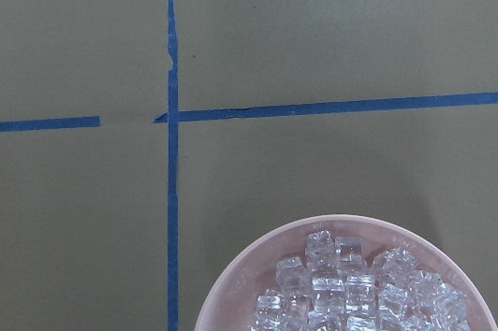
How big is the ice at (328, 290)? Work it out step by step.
True size ≈ 2.6 cm
Edges: (328, 278), (328, 312)
Size in the image = 312 − 278 = 34 px
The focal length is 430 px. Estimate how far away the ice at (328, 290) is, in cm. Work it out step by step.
Distance from the camera = focal length × true size / size in the image = 430 × 2.6 / 34 = 32.9 cm
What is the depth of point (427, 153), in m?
0.38
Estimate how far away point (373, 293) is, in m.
0.34
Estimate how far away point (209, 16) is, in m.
0.42
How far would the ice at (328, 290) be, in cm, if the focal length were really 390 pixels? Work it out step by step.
Distance from the camera = focal length × true size / size in the image = 390 × 2.6 / 34 = 29.8 cm
